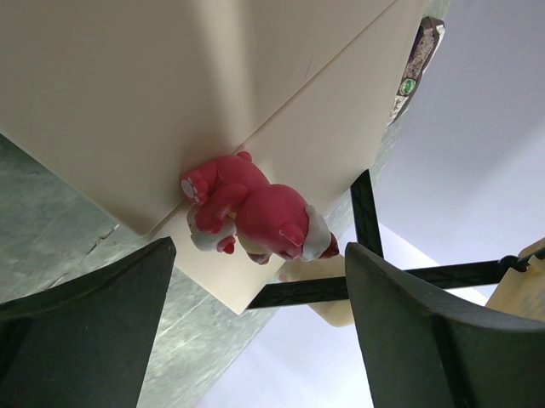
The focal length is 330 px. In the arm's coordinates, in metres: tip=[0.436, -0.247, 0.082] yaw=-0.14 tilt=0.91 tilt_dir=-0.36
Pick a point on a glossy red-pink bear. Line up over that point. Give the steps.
Glossy red-pink bear: pixel (256, 213)
Spot straight below the gripper: (258, 245)
Offset right in the image ~ 0.004 m
Offset up in the image ~ 0.019 m
Image right, in the arm's axes = (cos(yaw), sin(yaw)) = (cos(-0.14), sin(-0.14)) = (0.990, -0.140)
Image up, in the arm's axes = (-sin(yaw), cos(yaw)) = (0.140, 0.990)
Move = offset right * image right + offset up * image up = 0.004 * (0.990, -0.140) + 0.019 * (0.140, 0.990) = (0.007, 0.018) m
Target = tip + move = (0.436, -0.247) + (0.007, 0.018) = (0.443, -0.229) m
Length of the move = sqrt(0.007**2 + 0.018**2) = 0.019 m
Lined up to begin with (within 0.02 m)? 0.019 < 0.02, so yes
